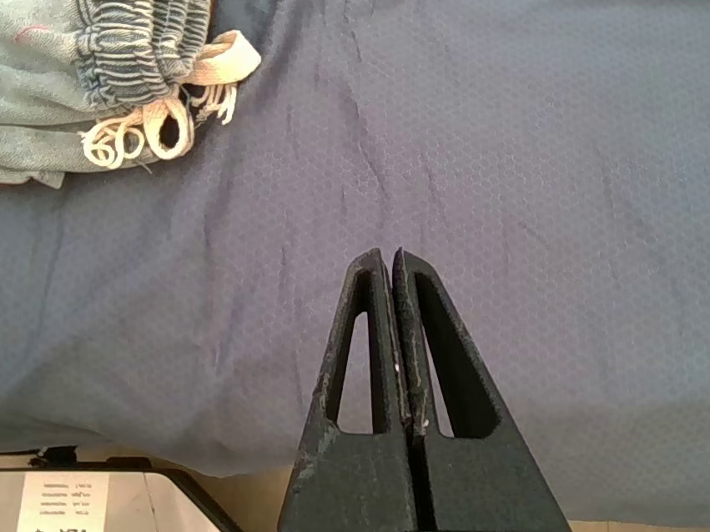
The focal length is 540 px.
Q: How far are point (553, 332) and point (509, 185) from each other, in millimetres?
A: Close to 83 mm.
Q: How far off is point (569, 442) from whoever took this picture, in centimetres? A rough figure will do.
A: Its depth is about 26 cm.
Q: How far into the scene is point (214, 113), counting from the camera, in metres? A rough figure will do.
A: It's roughly 0.32 m from the lens.
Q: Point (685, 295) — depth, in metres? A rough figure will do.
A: Estimated at 0.27 m.
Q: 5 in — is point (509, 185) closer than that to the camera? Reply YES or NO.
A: NO
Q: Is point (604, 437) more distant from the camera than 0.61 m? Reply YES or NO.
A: NO
